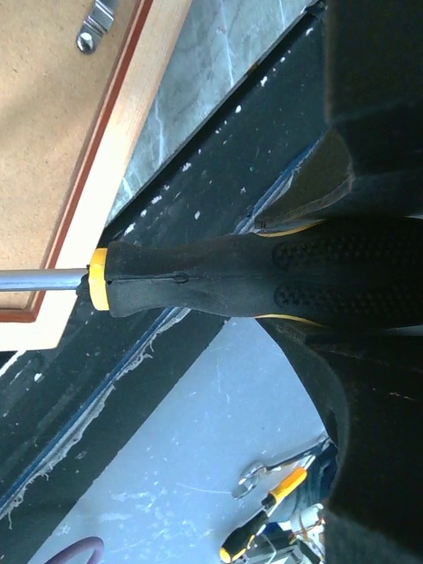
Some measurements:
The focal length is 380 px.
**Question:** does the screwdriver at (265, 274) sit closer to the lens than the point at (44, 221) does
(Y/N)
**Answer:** Y

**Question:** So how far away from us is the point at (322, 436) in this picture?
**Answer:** approximately 0.583 meters

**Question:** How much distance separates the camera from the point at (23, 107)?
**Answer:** approximately 0.133 meters

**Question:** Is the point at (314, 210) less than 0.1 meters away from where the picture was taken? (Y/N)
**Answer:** Y

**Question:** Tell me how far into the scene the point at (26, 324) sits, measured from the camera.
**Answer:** approximately 0.173 meters

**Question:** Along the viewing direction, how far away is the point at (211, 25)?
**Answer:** approximately 0.160 meters

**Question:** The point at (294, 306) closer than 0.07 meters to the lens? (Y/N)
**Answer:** N

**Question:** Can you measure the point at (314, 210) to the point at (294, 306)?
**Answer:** approximately 0.026 meters

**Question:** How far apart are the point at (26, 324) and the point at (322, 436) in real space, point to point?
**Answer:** approximately 0.522 meters

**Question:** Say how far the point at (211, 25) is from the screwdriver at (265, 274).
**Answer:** approximately 0.128 meters

